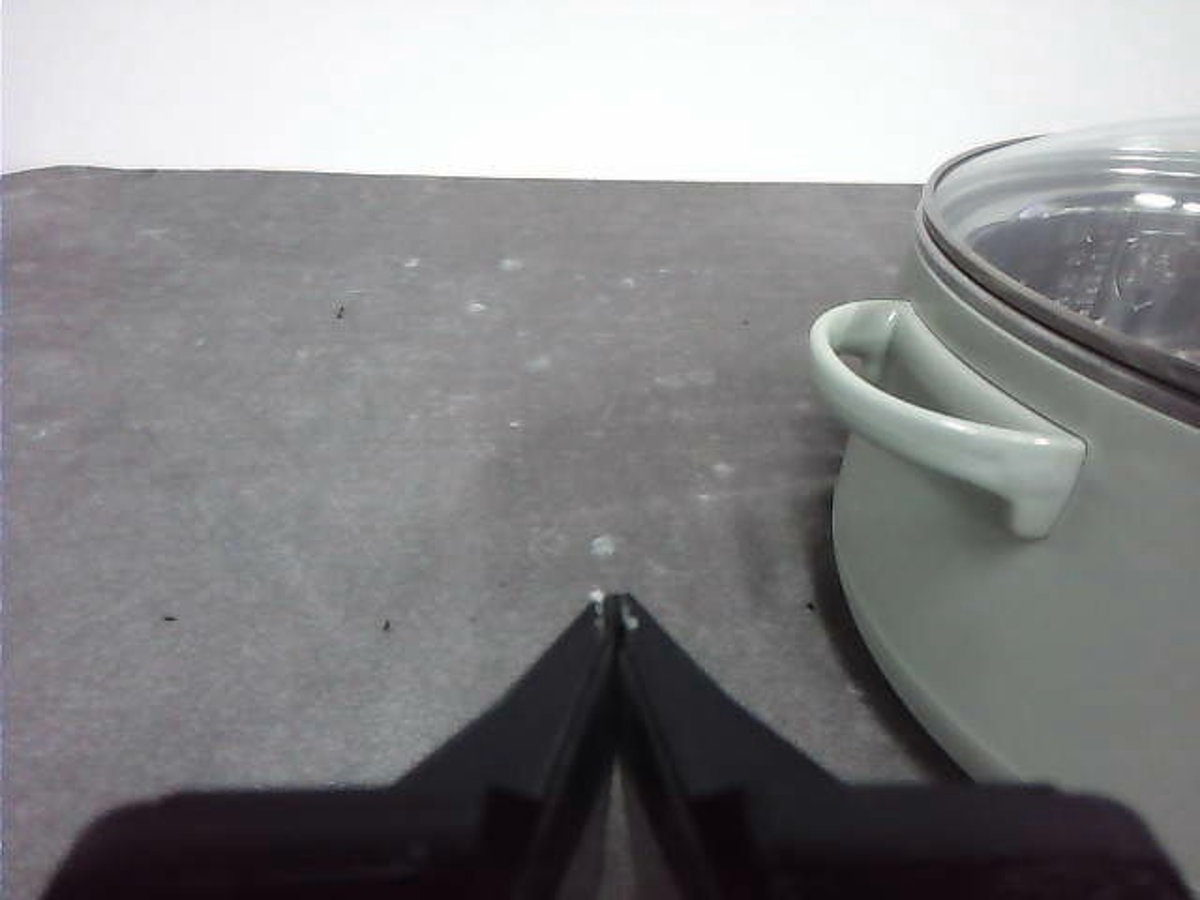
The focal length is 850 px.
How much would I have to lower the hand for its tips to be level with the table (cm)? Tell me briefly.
I'd estimate 11.9cm.
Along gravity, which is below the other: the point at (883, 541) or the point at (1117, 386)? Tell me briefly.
The point at (883, 541) is lower.
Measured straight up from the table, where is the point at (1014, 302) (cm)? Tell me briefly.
Its height is 14.0cm.
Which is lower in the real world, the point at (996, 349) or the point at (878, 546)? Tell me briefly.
It's the point at (878, 546).
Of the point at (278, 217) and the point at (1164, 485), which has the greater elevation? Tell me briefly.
The point at (1164, 485) is higher.
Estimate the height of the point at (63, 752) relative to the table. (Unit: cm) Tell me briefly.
It's 0.0cm up.
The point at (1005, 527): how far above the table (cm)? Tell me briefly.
It's 9.8cm up.
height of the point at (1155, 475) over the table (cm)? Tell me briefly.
Its height is 12.4cm.
